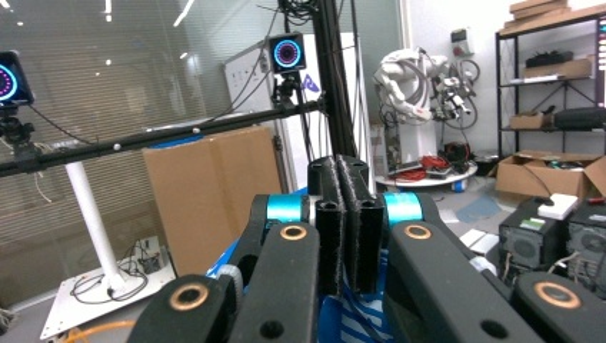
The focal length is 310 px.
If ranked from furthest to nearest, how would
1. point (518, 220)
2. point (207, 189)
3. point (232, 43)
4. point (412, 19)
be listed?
point (412, 19)
point (232, 43)
point (207, 189)
point (518, 220)

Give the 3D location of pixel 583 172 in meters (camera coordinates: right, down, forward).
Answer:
(1.760, 0.008, 1.933)

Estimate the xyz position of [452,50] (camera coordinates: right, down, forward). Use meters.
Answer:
(1.517, -1.221, 3.137)

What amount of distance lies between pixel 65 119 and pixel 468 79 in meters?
3.402

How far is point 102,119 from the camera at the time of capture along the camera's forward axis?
7.165 feet

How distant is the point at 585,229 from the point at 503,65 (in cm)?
210.6

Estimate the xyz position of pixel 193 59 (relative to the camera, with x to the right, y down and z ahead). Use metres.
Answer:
(-0.868, -0.888, 2.463)

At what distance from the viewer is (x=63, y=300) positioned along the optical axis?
1.887m

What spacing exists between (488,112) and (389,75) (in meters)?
1.093

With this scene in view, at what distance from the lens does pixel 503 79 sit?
287.8 cm

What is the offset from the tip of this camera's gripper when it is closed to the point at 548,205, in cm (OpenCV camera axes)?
(109.9, 14.8, 128.0)

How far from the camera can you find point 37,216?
78.98 inches

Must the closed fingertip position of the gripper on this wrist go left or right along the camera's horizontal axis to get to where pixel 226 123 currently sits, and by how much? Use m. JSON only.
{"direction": "left", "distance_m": 0.291}

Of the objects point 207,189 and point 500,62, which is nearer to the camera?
point 207,189

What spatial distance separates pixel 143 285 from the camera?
190.4 centimetres

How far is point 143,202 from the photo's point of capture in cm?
229.5

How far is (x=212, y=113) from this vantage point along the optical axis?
2590 millimetres

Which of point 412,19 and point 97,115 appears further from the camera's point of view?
point 412,19

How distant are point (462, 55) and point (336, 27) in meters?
2.379

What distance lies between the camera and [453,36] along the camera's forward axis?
10.065ft

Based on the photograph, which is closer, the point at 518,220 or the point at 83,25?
the point at 518,220

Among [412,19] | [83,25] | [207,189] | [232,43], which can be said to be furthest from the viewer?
[412,19]

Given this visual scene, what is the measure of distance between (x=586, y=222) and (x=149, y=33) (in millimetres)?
2800

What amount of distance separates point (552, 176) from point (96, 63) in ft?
10.460

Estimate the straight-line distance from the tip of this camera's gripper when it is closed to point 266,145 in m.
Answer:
1.935

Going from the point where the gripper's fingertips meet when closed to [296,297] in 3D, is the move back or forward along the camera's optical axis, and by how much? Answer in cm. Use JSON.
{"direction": "back", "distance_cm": 6.0}

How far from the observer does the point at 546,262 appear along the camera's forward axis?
51.55 inches
